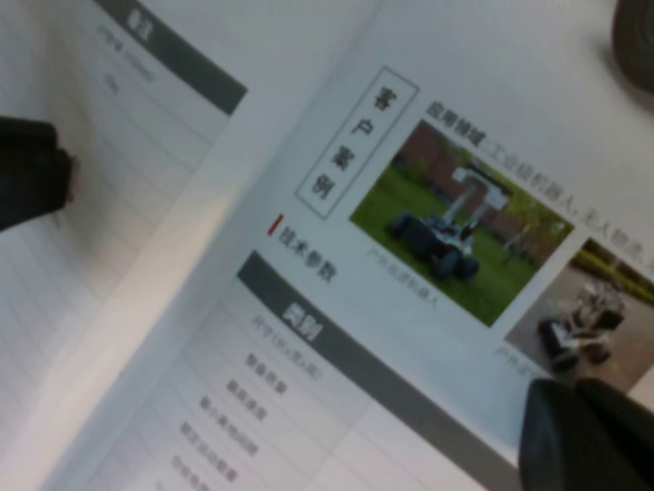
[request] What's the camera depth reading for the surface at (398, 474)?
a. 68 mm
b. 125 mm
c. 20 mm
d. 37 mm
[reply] b
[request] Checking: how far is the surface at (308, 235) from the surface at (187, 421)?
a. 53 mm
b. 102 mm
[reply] a
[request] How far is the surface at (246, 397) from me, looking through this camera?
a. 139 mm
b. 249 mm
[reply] a
